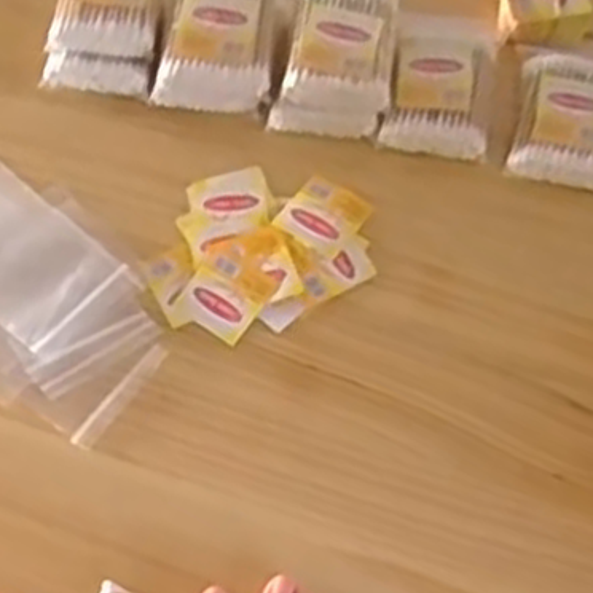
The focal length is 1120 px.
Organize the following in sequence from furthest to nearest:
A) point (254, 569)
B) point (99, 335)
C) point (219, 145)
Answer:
point (219, 145), point (99, 335), point (254, 569)

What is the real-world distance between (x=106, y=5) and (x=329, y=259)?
0.183 meters

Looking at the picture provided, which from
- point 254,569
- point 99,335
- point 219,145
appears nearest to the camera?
point 254,569

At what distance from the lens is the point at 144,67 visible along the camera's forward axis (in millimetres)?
631

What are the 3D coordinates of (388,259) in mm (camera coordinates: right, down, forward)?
(47, -18, 606)

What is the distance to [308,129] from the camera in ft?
2.087

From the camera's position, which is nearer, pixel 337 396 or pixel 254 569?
pixel 254 569

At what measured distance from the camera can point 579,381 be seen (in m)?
0.577

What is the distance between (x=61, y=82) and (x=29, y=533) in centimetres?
26.2

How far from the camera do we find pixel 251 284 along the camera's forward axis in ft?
1.930

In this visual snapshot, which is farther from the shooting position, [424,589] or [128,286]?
[128,286]

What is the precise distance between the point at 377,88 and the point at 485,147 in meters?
0.068

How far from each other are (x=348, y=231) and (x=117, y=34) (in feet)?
0.541

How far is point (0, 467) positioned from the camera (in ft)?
1.716

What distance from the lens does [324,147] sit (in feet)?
2.081

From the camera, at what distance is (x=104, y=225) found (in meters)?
0.600

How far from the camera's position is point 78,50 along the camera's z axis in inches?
24.71

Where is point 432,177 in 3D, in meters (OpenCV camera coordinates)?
(0.072, -0.062, 0.633)

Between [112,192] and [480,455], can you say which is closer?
[480,455]

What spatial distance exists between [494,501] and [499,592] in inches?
1.74

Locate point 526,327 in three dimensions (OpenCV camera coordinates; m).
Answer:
(0.116, 0.017, 0.592)

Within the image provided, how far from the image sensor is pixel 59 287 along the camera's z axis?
22.55 inches

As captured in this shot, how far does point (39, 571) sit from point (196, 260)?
0.605ft
